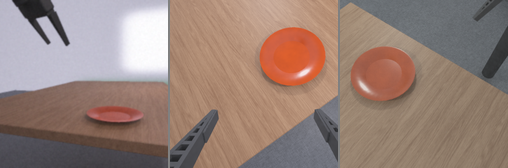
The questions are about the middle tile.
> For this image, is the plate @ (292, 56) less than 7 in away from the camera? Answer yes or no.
no
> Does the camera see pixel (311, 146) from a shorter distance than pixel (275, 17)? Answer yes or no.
no
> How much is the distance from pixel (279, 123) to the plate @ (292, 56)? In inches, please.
around 7.6 in
